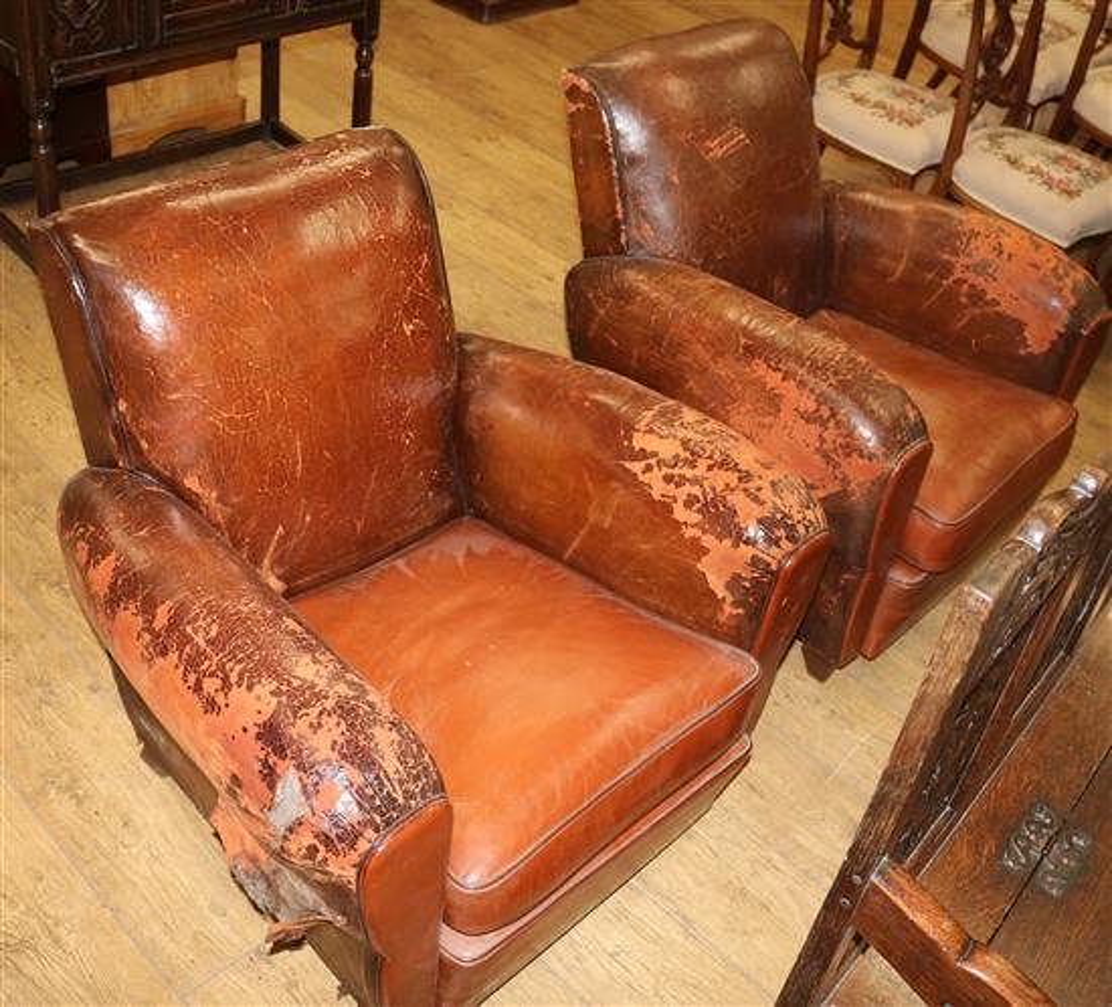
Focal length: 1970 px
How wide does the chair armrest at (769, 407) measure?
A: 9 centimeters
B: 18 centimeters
B: 18 centimeters
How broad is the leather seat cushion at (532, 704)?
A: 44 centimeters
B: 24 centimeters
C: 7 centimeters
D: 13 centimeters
A: 44 centimeters
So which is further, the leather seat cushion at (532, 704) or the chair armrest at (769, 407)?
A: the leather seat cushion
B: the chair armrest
B: the chair armrest
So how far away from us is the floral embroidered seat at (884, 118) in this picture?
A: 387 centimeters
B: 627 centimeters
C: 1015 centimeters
A: 387 centimeters
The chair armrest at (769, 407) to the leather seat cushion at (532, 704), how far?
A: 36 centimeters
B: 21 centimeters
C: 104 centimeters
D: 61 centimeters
D: 61 centimeters
